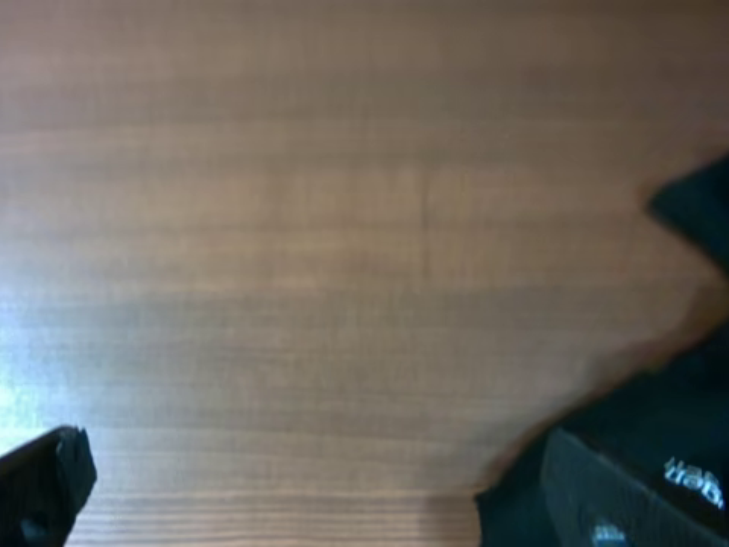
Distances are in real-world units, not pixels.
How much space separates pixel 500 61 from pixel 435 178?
0.13m

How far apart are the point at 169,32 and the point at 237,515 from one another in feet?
1.30

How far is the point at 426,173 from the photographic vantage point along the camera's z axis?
0.37 metres

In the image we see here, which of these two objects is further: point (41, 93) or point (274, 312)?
point (41, 93)

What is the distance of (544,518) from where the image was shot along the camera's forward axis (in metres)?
0.27

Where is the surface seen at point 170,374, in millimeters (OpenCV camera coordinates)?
(-121, 63, 296)

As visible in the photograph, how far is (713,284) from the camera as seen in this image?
1.119 feet

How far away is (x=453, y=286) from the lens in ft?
1.09

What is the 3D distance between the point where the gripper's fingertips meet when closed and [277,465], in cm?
20.3

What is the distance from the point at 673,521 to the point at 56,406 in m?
0.32

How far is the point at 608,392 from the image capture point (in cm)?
30.6

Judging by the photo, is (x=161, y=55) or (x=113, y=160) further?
(x=161, y=55)

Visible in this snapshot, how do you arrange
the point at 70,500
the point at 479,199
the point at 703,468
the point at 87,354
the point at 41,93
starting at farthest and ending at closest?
the point at 41,93
the point at 479,199
the point at 87,354
the point at 703,468
the point at 70,500

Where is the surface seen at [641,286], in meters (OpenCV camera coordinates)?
(0.179, 0.008, 0.338)

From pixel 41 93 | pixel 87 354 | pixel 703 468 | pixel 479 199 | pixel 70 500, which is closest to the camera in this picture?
pixel 70 500

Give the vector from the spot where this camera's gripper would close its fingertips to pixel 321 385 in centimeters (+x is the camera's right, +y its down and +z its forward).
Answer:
(-1.8, 3.3, 20.4)

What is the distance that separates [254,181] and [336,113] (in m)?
0.09

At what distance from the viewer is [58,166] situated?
14.12 inches

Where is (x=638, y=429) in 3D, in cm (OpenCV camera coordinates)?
(15.2, 8.7, 28.9)

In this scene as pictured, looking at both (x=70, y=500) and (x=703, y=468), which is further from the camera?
(x=703, y=468)

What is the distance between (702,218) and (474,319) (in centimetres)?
17.4

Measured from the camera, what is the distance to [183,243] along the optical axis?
1.099 ft

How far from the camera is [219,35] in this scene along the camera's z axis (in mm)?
423

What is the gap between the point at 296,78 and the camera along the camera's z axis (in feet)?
1.33

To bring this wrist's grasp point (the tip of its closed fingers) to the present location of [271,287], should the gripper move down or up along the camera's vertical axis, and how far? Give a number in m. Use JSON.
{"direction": "up", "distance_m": 0.025}

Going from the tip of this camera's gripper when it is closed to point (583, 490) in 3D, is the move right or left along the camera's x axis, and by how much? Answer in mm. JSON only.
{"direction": "right", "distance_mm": 46}
